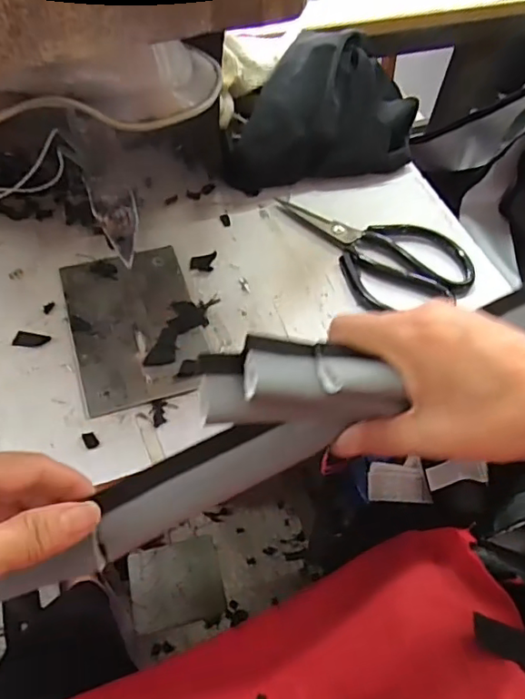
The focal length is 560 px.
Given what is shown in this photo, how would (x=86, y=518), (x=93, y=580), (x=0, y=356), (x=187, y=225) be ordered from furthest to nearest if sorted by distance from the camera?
(x=93, y=580) → (x=187, y=225) → (x=0, y=356) → (x=86, y=518)

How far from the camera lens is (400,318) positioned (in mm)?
264

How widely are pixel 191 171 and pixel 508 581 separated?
1.552 feet

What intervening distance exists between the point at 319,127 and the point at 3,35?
0.328 metres

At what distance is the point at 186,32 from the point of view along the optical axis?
9.49 inches

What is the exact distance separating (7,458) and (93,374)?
0.143 meters

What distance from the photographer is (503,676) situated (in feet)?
1.429

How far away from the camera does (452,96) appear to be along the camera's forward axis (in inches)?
30.17

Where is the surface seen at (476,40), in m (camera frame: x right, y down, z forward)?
(0.269, -0.388, 0.699)

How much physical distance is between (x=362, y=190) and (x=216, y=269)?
168mm

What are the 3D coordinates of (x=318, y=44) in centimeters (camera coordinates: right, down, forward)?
(5.1, -27.6, 50.3)

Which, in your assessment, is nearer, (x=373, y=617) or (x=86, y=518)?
(x=86, y=518)

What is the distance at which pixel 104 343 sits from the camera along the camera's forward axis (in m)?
0.410

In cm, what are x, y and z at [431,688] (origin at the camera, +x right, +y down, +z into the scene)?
(13.4, 26.8, 43.9)

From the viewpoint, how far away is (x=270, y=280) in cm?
45.6

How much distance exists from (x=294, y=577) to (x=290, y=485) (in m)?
0.163

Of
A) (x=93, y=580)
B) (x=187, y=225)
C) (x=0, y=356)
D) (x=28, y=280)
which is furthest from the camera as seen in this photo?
(x=93, y=580)

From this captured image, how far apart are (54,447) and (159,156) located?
30.6cm

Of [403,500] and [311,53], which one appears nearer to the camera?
[311,53]

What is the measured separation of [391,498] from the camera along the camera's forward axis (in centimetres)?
60.3

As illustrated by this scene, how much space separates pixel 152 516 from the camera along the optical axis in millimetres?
280

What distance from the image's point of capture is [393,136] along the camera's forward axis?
0.526 meters

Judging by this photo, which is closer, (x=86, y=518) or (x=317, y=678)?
(x=86, y=518)
